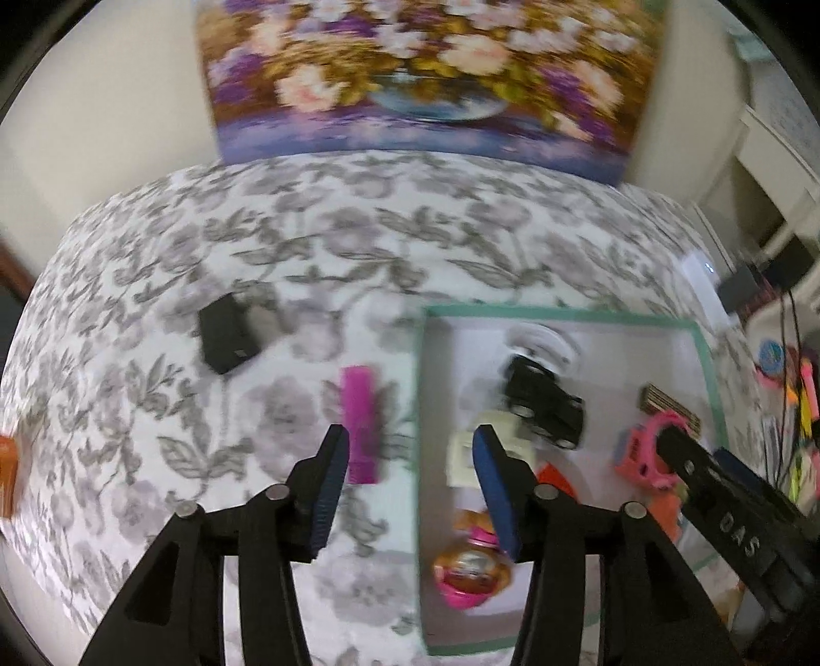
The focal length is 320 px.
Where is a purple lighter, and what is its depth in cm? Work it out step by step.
Position in the image: (357, 378)
Edge pixels: (354, 366), (364, 484)
Size in the image = √((364 - 354)² + (484 - 366)²) = 118 px
True size ≈ 8.0 cm
Distance from the camera = focal length · true size / size in the image = 320 · 8.0 / 118 = 21.7 cm
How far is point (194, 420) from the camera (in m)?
0.202
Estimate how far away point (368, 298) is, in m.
0.248
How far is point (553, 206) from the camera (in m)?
0.312
